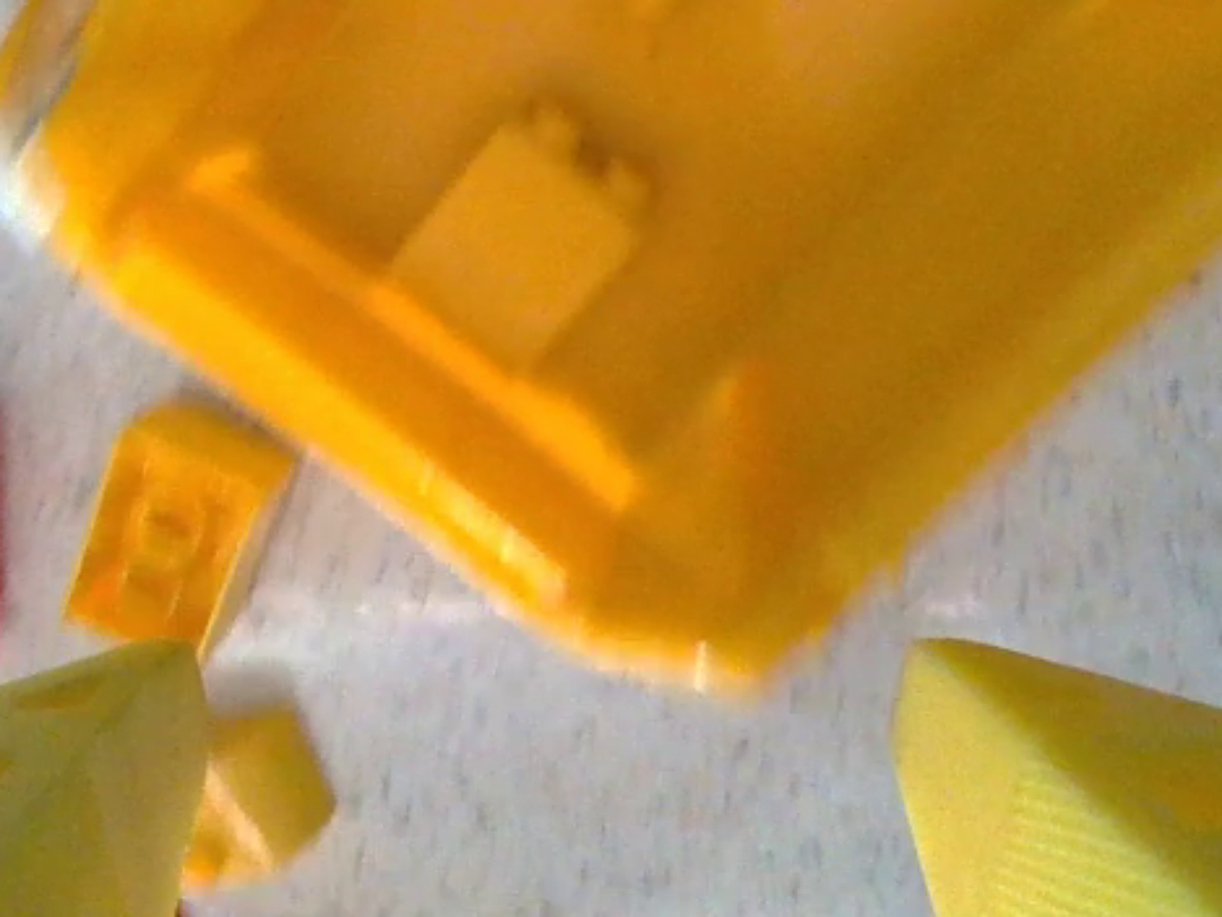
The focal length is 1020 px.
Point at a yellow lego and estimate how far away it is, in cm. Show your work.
Location: (191, 485)
Opposite edges: (99, 498), (255, 556)
Size in pixels = √((255 − 99)² + (556 − 498)²) = 166 px
Real size ≈ 3.3 cm
Depth = focal length × real size / size in pixels = 1020 × 3.3 / 166 = 20.3 cm
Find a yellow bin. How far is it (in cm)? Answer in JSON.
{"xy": [647, 108], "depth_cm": 18.4}
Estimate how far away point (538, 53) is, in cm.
18.3
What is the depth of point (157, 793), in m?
0.08
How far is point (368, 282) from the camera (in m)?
0.19
